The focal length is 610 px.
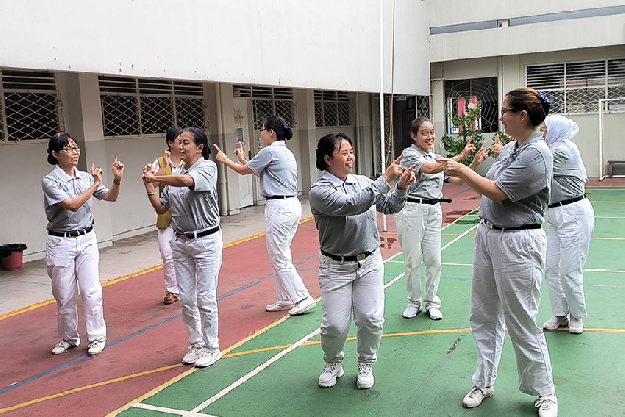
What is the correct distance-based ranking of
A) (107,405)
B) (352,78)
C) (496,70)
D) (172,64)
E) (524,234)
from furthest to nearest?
(496,70), (352,78), (172,64), (107,405), (524,234)

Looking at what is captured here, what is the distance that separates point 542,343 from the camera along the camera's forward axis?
3.91 meters

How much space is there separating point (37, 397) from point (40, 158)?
5941mm

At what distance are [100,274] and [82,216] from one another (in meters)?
3.33

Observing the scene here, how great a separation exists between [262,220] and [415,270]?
7.51m

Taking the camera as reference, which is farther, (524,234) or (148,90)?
(148,90)

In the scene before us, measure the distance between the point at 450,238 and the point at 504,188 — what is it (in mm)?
6609

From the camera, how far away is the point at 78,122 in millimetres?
10094

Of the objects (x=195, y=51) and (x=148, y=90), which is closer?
(x=195, y=51)

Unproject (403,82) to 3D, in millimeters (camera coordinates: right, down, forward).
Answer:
(2604, -3584, 17516)

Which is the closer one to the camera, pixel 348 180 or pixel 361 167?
pixel 348 180

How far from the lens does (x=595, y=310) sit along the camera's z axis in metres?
6.06

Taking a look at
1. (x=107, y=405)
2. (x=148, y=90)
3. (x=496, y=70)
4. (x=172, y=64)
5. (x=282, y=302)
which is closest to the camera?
(x=107, y=405)

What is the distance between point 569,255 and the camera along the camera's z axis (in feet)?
17.1

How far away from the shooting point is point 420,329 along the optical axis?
5742mm

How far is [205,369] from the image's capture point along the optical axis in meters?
5.07

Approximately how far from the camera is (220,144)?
1362cm

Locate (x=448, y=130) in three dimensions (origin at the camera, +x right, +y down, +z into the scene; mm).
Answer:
(4452, -2545, 20094)

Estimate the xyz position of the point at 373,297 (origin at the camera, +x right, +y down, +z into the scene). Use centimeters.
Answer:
(43, 63, 439)

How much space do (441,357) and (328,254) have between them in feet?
4.72

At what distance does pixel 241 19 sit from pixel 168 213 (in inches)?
188

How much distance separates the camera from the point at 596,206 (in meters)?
13.1

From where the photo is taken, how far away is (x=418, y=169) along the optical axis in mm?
5051
